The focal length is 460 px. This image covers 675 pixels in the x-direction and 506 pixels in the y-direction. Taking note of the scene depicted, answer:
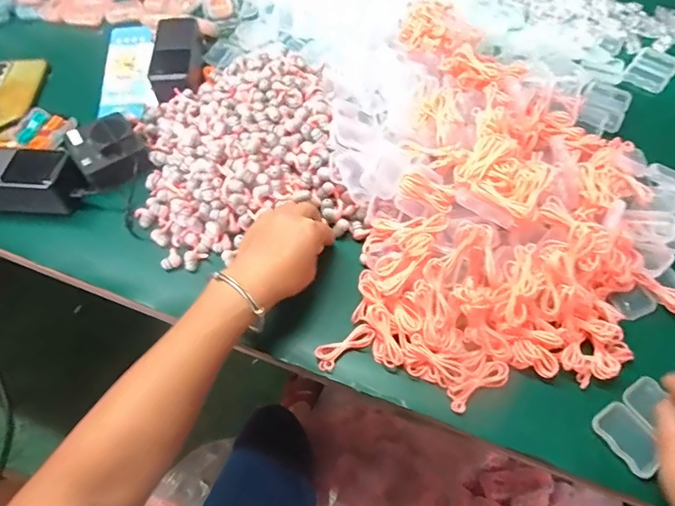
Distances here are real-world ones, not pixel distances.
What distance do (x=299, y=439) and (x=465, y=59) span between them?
1.675 ft

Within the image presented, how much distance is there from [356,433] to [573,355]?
0.42 m

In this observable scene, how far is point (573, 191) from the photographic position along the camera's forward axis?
1.494 feet

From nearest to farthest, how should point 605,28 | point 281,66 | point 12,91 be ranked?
point 281,66 < point 12,91 < point 605,28

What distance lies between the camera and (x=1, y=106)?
61.2 cm

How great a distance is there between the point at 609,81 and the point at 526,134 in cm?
20.3

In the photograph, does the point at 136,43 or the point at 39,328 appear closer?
the point at 136,43

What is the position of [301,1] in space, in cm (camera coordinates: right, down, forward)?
(-5.2, -36.3, 68.8)

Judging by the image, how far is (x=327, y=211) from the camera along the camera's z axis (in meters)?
0.48

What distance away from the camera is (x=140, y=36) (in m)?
0.66

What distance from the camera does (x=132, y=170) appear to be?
51.5 centimetres

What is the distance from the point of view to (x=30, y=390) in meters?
1.15

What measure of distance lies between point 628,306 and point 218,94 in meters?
0.50

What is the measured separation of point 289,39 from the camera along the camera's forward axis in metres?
0.65

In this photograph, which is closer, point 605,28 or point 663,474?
point 663,474

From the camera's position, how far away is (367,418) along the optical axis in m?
0.73

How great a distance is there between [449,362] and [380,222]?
0.15 meters

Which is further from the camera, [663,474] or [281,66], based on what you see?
[281,66]

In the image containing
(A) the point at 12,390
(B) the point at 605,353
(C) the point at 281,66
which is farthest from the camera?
(A) the point at 12,390

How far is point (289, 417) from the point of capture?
602 mm

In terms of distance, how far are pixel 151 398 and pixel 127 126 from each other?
1.076 feet

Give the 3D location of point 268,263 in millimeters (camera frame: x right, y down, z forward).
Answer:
(-58, 9, 384)

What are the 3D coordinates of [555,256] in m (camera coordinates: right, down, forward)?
(0.188, 0.004, 0.395)
